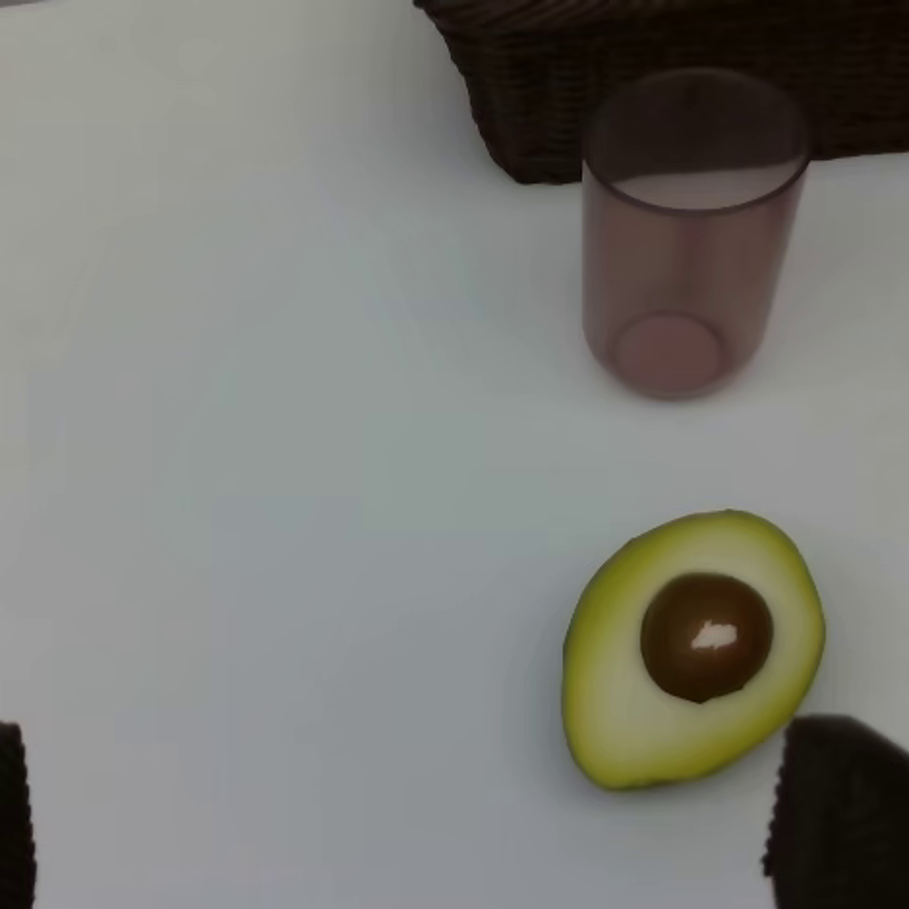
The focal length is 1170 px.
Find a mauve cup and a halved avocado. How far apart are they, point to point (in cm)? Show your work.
Mauve cup: at (691, 233), depth: about 31.7 cm
Halved avocado: at (691, 648), depth: about 29.0 cm
Offset across the image: about 10.7 cm
Depth offset = 31.7 - 29.0 = 2.7 cm
Distance = sqrt(offset across the image^2 + depth offset^2) = sqrt(10.7^2 + 2.7^2) = 11.0 cm
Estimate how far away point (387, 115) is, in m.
0.48
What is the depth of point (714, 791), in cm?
31.3
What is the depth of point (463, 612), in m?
0.35
